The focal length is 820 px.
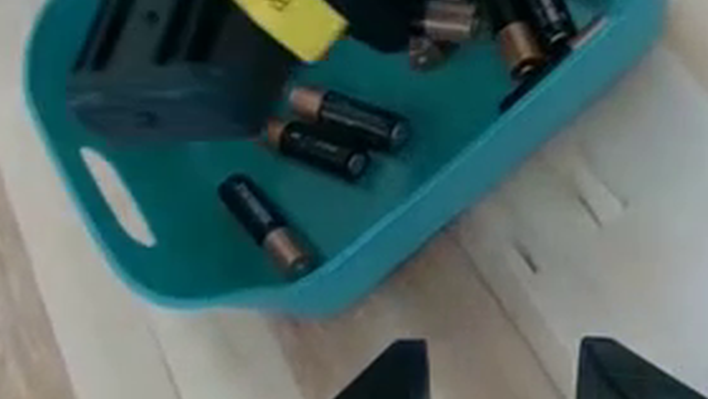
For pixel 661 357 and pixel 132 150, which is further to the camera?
pixel 132 150

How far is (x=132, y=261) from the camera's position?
248mm

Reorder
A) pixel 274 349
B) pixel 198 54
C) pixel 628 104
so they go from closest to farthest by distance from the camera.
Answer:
1. pixel 198 54
2. pixel 628 104
3. pixel 274 349

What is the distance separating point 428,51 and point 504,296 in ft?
0.318

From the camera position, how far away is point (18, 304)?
368 mm

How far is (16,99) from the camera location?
1.367 ft

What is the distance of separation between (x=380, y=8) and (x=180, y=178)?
11.3 centimetres

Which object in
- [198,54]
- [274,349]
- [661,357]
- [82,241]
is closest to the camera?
[198,54]

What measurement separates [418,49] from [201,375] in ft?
0.484

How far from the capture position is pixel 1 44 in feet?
1.432

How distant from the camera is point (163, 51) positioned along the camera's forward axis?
195mm

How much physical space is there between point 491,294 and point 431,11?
0.108 m

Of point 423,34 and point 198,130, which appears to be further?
point 423,34

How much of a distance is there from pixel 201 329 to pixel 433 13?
5.86 inches

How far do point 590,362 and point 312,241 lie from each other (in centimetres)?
21.5

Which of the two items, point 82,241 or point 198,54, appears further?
point 82,241

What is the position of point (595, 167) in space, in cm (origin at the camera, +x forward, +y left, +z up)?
(27.4, -8.2, 1.1)

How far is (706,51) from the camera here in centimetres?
27.2

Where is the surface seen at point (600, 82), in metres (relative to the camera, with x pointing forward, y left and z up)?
(0.264, -0.081, 0.038)

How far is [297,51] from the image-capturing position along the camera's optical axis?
0.613ft

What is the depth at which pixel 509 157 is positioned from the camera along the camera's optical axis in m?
0.265

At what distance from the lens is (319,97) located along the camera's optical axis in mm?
315

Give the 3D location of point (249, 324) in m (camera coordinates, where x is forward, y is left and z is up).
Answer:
(0.313, 0.039, -0.048)
